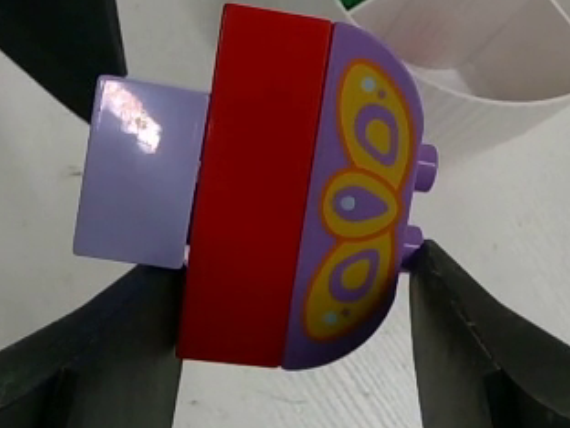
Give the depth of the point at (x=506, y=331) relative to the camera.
Approx. 94 mm

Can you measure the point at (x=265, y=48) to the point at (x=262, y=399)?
Approx. 212 mm

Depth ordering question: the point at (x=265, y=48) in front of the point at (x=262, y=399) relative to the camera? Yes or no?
Yes

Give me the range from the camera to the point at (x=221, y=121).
Approx. 126 mm

